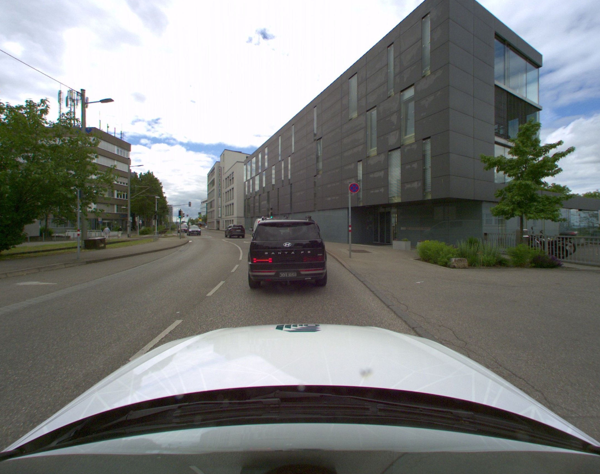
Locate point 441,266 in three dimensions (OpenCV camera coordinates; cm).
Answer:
(490, 99, 948)

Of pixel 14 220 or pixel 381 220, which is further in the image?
pixel 381 220

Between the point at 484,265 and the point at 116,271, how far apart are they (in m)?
13.3

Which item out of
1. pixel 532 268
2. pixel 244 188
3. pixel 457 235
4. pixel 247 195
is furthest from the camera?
pixel 244 188

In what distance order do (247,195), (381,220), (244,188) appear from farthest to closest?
1. (244,188)
2. (247,195)
3. (381,220)

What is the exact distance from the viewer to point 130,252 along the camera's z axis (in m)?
14.9

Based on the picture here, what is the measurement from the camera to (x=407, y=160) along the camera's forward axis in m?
15.1

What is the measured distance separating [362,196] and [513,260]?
1028cm

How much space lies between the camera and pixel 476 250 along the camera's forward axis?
10992mm

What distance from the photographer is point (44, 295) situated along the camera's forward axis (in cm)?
637

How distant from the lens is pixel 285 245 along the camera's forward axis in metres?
6.01

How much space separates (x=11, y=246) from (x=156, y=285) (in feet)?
30.4

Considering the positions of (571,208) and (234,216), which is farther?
(234,216)

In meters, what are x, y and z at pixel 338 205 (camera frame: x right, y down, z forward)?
(3.06, -2.50, 21.53)

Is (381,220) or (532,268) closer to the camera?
(532,268)

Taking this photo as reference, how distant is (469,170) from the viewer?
13760 mm

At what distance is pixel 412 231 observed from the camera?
1868 centimetres

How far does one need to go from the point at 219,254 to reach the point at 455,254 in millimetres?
11380

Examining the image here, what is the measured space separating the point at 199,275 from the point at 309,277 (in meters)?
4.27

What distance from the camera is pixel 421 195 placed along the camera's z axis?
47.0 ft

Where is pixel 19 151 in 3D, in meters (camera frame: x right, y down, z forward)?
(-12.21, -3.65, 11.20)

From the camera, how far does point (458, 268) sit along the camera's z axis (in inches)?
353

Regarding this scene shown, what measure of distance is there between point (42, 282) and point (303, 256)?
25.2ft
